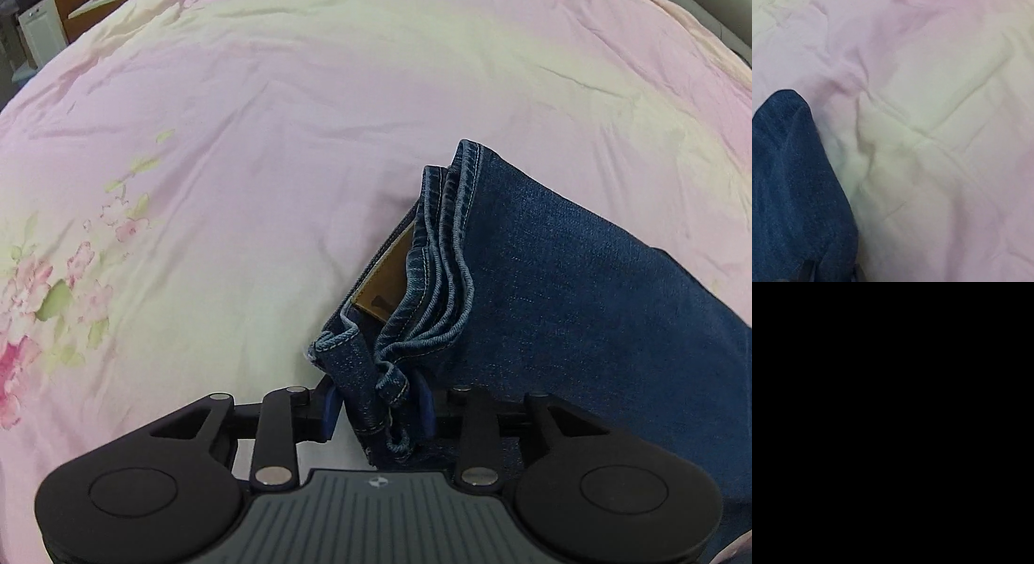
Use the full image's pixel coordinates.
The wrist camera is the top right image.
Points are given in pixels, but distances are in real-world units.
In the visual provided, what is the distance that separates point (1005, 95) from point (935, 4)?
0.446 ft

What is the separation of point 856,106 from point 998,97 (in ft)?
0.383

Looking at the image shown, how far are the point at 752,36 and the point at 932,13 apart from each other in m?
0.305

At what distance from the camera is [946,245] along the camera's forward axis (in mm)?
171

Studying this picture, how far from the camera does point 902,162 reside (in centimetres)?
21.4

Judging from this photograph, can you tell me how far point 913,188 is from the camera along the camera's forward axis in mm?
199

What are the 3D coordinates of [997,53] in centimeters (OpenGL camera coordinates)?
(8.2, 6.9, -22.5)

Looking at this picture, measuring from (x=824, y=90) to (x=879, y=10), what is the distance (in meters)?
0.110

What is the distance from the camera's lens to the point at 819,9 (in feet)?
1.263

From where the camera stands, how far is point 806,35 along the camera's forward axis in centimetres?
36.8

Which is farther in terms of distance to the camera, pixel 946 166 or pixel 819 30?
pixel 819 30

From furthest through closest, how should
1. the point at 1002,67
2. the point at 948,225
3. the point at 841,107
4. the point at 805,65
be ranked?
1. the point at 805,65
2. the point at 841,107
3. the point at 1002,67
4. the point at 948,225

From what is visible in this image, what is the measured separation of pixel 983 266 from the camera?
6.20 inches

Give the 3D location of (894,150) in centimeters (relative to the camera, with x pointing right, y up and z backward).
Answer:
(0.1, -0.6, -22.1)

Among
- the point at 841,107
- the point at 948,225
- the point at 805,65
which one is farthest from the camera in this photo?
the point at 805,65

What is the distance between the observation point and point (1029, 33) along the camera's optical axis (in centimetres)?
22.2

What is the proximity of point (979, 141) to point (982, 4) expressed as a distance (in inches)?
5.63

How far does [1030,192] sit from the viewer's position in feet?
0.554

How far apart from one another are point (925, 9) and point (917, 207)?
0.201 meters

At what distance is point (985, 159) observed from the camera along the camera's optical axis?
0.622 feet

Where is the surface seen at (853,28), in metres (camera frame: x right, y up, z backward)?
(-0.039, 0.124, -0.324)

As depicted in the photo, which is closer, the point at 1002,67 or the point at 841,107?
the point at 1002,67
